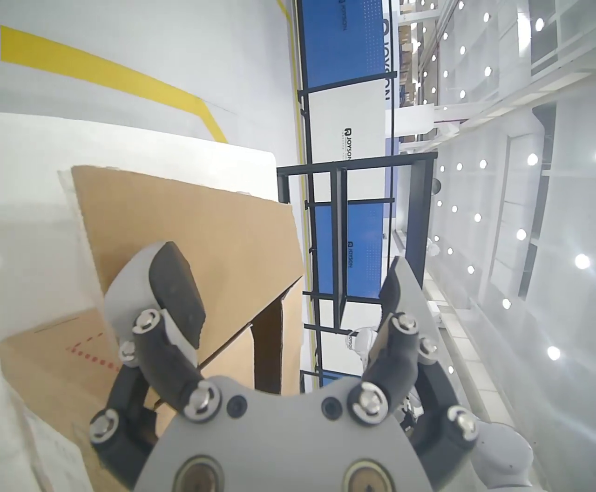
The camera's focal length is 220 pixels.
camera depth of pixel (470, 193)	5.14 metres
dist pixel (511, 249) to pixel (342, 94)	4.47 metres
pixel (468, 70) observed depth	4.28 metres
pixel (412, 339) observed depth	0.08 metres
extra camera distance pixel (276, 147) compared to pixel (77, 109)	1.52 metres
